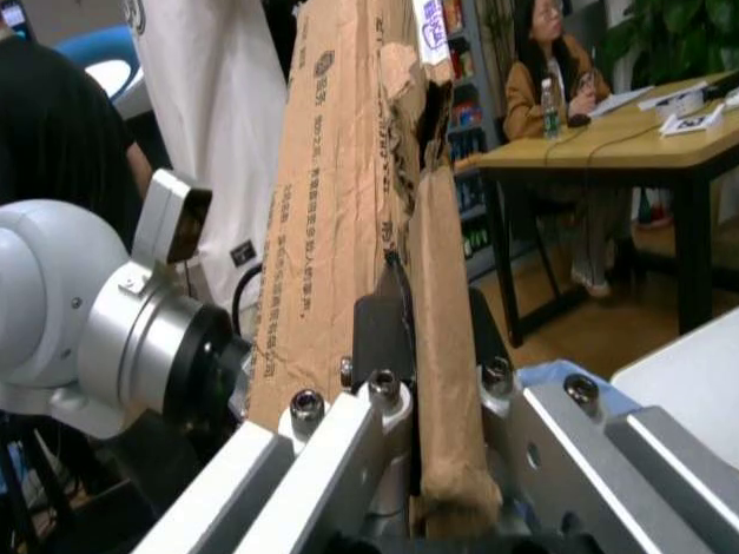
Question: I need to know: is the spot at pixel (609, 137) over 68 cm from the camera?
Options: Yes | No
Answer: Yes

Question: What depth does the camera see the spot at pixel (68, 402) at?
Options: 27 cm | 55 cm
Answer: 27 cm

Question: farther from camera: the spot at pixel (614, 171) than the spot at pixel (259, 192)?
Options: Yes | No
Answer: Yes

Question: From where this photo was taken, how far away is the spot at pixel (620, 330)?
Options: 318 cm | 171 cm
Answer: 171 cm

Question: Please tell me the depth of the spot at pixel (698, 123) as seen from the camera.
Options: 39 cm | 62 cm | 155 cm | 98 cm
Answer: 98 cm

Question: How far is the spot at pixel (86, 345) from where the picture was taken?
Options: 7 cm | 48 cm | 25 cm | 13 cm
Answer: 25 cm

